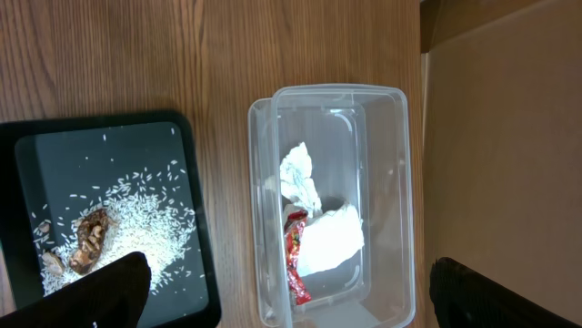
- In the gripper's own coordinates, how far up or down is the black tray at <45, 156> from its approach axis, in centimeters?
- It's 5.8 centimeters down.
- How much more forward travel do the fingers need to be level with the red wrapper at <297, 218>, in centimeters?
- Around 23.9 centimeters to go.
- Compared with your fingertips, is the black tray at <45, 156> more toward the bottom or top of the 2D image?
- The black tray at <45, 156> is closer to the top edge than the fingertips.
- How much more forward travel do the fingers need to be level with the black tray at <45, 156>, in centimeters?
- Around 21.5 centimeters to go.
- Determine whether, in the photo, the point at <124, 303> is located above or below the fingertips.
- In the photo, the point at <124, 303> is below the fingertips.
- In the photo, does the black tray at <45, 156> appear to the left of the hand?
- Yes
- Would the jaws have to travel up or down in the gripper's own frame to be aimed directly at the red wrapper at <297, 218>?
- Shift down.
